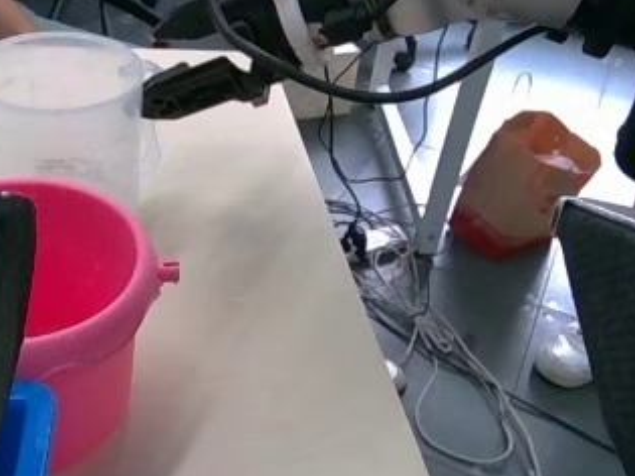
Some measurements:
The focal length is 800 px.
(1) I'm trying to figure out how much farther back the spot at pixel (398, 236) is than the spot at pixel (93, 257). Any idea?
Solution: Roughly 46.6 inches.
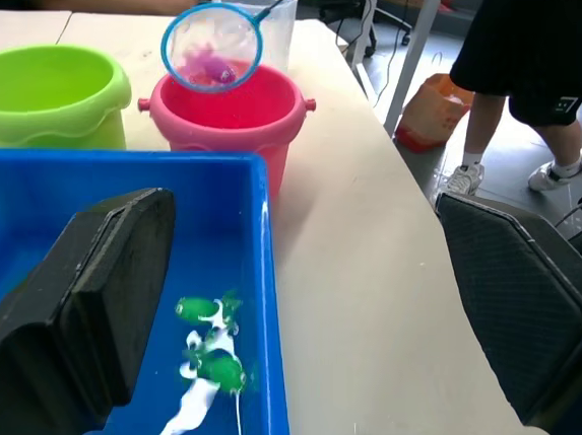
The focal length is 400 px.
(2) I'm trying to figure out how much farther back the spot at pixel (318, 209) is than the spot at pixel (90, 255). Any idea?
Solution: Roughly 12.0 inches.
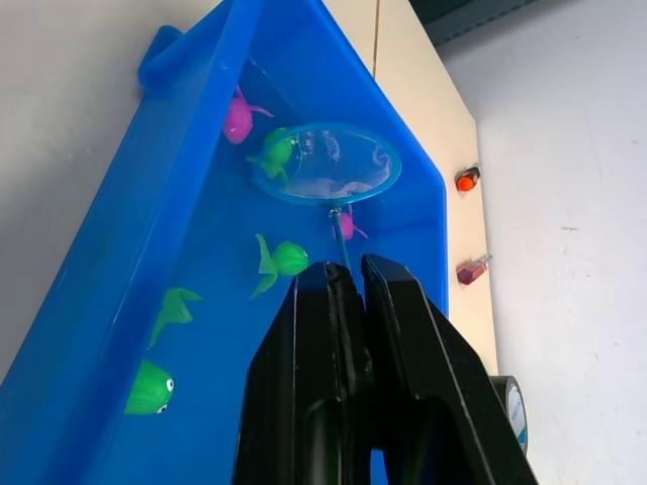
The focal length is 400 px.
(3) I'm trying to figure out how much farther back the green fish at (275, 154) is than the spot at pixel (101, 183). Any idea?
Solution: Roughly 2.2 inches.
